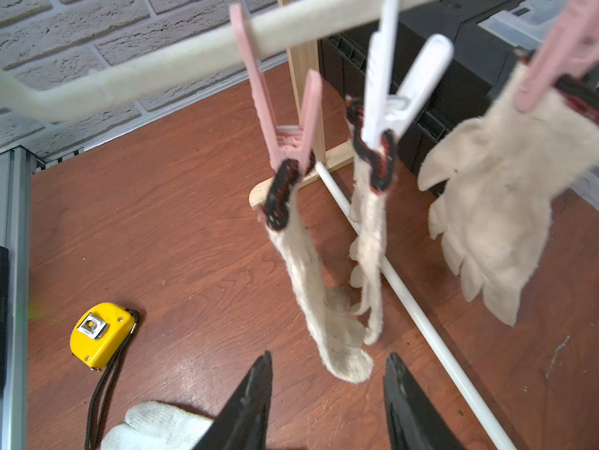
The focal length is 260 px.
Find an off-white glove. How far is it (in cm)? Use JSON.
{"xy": [510, 157], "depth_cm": 16.3}
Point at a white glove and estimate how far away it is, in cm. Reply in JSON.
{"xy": [160, 430], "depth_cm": 24.9}
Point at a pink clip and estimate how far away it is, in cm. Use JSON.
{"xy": [578, 54], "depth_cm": 11.8}
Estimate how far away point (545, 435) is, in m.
0.24
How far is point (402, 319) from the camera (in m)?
0.29
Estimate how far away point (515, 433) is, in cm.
23.9
